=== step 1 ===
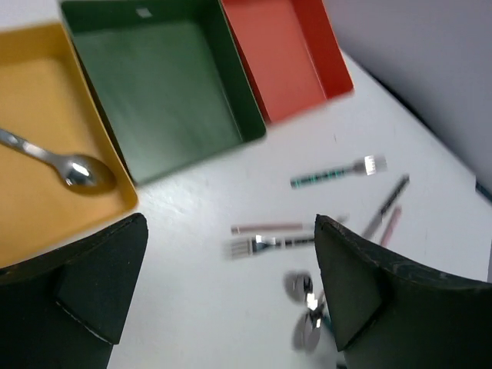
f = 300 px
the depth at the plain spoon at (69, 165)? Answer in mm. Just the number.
318
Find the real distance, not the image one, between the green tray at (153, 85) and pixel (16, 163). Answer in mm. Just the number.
181
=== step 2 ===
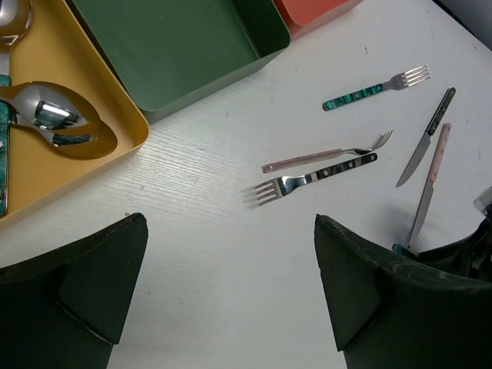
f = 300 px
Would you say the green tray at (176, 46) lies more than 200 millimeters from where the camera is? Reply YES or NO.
YES
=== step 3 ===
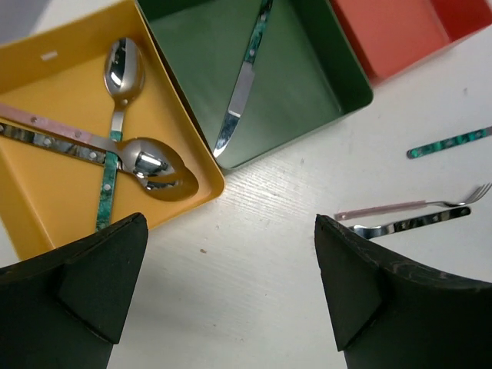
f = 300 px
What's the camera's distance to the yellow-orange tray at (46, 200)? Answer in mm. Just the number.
300
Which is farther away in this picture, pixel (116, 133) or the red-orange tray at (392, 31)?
red-orange tray at (392, 31)
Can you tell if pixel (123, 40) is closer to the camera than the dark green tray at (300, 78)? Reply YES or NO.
YES
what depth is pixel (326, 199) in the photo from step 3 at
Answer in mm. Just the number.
356
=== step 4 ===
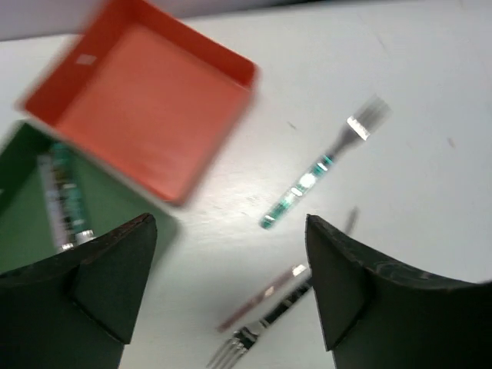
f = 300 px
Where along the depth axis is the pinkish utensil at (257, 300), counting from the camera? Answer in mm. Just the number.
348
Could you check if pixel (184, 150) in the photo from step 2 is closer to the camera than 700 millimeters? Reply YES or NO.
YES
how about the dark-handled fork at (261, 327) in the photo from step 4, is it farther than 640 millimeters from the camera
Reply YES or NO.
NO
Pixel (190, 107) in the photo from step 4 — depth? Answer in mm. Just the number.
387
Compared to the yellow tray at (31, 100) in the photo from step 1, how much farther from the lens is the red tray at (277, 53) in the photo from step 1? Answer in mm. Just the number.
165
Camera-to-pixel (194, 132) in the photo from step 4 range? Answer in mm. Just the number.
382
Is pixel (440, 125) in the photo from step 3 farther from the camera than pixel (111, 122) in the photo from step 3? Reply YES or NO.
YES
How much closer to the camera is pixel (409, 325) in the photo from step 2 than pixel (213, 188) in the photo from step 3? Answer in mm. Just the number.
261
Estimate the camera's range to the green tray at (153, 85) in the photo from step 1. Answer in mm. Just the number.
389
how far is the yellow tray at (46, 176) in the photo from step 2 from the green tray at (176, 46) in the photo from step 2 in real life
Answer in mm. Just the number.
185
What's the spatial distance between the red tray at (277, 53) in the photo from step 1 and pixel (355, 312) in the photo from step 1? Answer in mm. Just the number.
471
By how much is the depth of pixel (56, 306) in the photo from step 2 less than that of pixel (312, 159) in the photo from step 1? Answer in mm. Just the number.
428
